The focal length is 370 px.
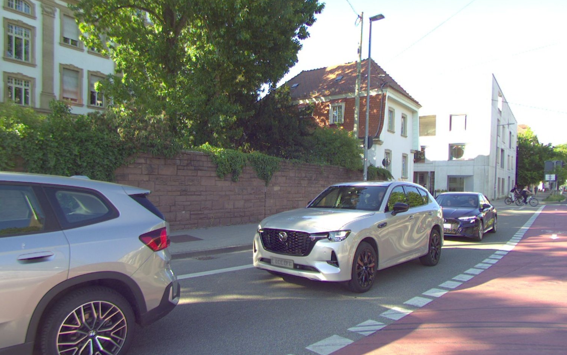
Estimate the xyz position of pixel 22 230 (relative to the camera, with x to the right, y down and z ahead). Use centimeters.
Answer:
(-198, 39, 270)

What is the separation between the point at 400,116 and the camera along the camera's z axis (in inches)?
1174

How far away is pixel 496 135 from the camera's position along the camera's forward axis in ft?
146

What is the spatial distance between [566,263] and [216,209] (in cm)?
924

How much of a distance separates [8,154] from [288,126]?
13205 mm

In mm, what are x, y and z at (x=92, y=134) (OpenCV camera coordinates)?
(-4902, -1074, 9350)

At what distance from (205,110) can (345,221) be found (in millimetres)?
10641

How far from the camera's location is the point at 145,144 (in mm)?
10474

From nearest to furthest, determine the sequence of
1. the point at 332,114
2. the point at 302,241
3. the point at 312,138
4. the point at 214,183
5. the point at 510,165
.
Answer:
the point at 302,241
the point at 214,183
the point at 312,138
the point at 332,114
the point at 510,165

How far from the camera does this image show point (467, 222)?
1105 centimetres

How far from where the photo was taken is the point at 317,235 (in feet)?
17.3

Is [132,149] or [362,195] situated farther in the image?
[132,149]

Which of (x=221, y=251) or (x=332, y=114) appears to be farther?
(x=332, y=114)

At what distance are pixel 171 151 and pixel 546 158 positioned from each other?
75109mm

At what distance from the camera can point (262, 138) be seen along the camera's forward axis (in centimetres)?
1790

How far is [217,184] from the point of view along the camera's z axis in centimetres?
1249

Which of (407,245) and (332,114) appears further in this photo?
(332,114)

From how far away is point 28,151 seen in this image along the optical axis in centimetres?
840

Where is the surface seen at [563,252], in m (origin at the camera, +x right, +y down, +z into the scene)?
(6.66, 1.72, 9.35)

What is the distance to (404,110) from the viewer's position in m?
30.7

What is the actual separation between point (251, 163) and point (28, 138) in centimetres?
722

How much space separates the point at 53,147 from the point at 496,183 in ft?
156

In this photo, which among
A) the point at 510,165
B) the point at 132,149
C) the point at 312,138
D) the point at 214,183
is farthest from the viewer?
the point at 510,165
